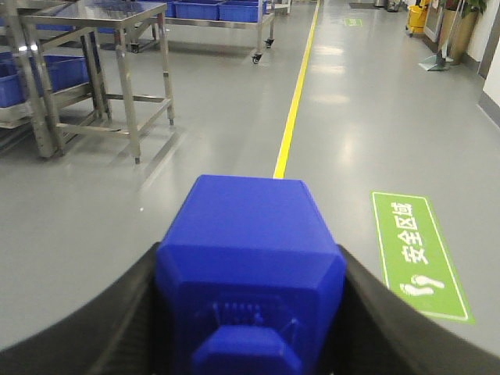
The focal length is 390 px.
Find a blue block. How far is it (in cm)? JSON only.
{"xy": [248, 257], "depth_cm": 9.1}
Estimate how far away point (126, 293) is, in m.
0.085
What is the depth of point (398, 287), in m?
1.445
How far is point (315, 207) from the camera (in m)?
0.122
